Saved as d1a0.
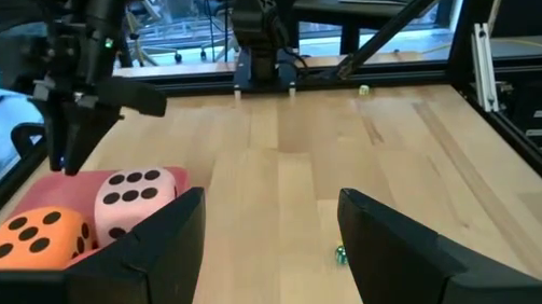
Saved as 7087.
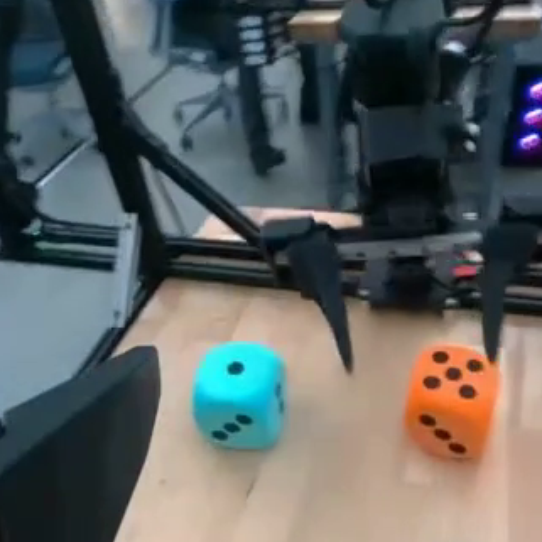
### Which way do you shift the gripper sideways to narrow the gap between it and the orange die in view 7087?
Right

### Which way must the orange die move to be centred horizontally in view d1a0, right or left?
Right

